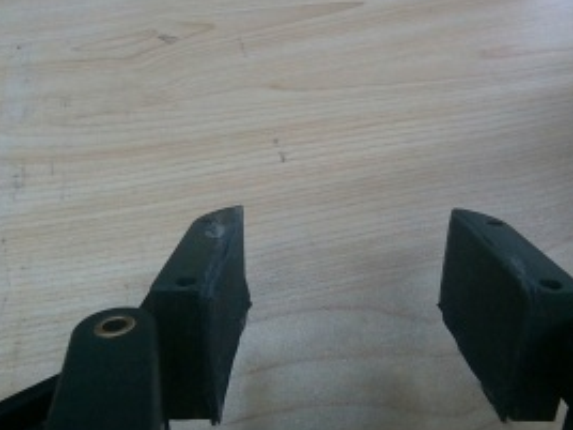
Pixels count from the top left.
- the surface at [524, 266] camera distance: 7.8 cm
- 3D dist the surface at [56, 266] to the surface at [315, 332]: 8.0 cm
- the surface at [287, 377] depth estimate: 11.8 cm
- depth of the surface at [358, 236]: 14.3 cm
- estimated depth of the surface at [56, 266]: 14.1 cm
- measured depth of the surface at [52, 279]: 13.8 cm
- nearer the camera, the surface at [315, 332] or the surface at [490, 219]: the surface at [490, 219]
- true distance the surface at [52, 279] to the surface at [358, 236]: 9.2 cm
